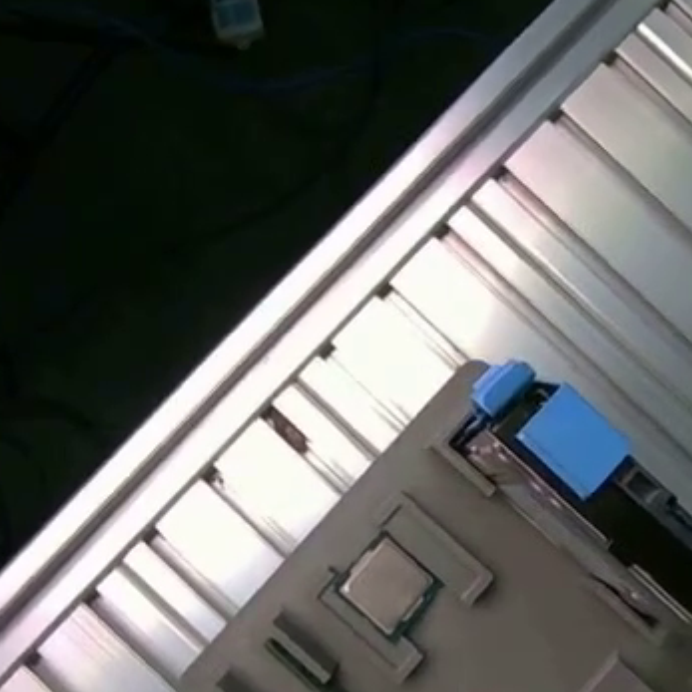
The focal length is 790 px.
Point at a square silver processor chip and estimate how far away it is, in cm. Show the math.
Position in the image: (389, 583)
Edge pixels: (358, 560), (414, 609)
Size in the image = sqrt((414 - 358)^2 + (609 - 560)^2) = 74 px
True size: about 3.3 cm
Depth = focal length * true size / size in the image = 790 * 3.3 / 74 = 35.2 cm
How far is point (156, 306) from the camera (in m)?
1.19
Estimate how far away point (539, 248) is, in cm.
38.1
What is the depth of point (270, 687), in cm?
35.7
